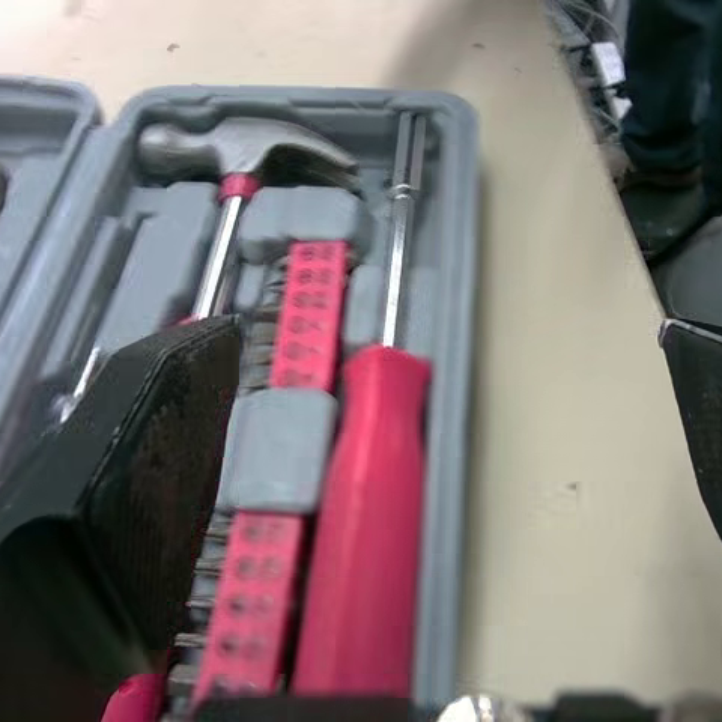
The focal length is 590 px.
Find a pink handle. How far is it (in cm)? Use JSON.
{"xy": [357, 640], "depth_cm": 11.8}
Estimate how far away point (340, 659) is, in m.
0.115
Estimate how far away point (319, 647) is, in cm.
11.7
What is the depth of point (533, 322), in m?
0.170
